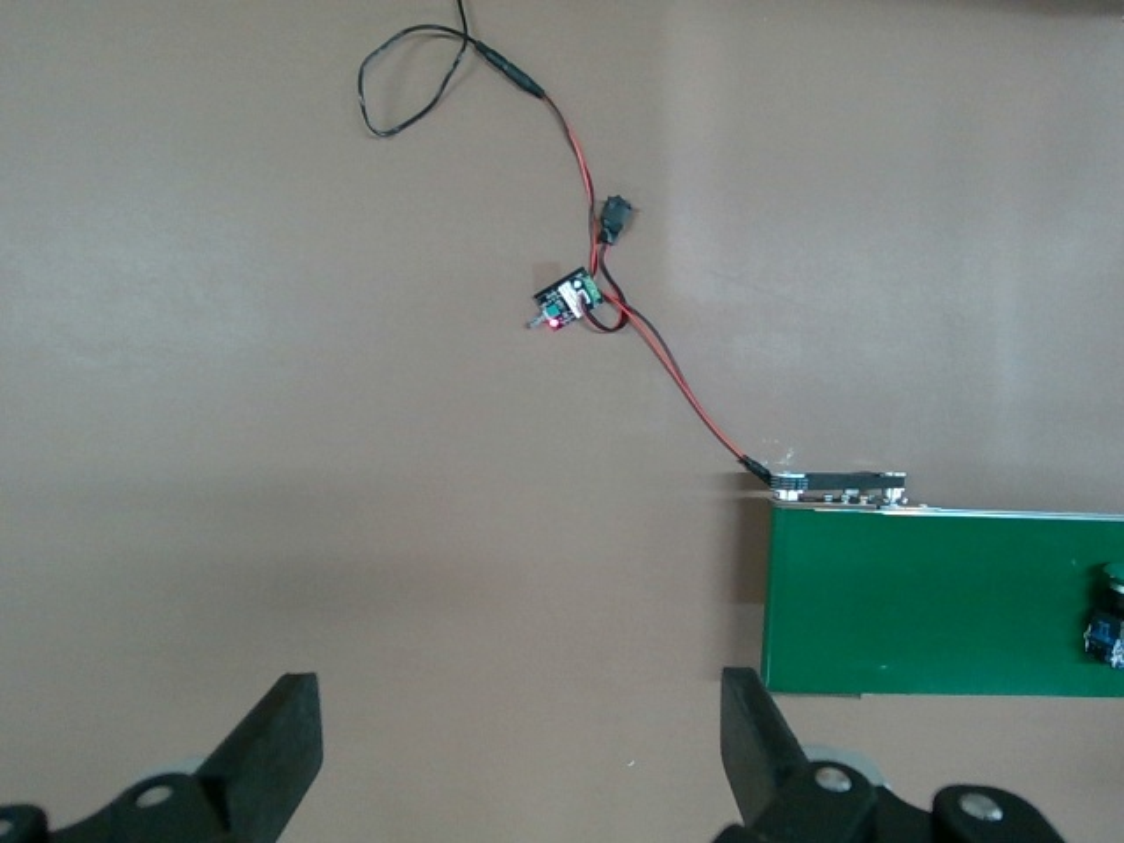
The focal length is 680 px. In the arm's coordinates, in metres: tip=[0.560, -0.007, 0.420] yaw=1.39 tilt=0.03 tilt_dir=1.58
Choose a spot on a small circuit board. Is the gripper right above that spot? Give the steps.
Small circuit board: pixel (564, 302)
Spot straight below the gripper: (543, 460)
Error right in the picture: about 0.020 m
Error up in the picture: about 0.134 m
Picture right, in the arm's axes = (cos(yaw), sin(yaw)) = (cos(1.39), sin(1.39)) = (0.180, 0.984)
Picture up, in the arm's axes = (-sin(yaw), cos(yaw)) = (-0.984, 0.180)
Move = error right * picture right + error up * picture up = 0.020 * (0.180, 0.984) + 0.134 * (-0.984, 0.180) = (-0.128, 0.044) m
Target = tip + move = (0.560, -0.007) + (-0.128, 0.044) = (0.432, 0.037) m
Distance to move = sqrt((-0.128)^2 + 0.044^2) = 0.135 m
Lined up (within 0.02 m)? 0.135 >= 0.02, so no
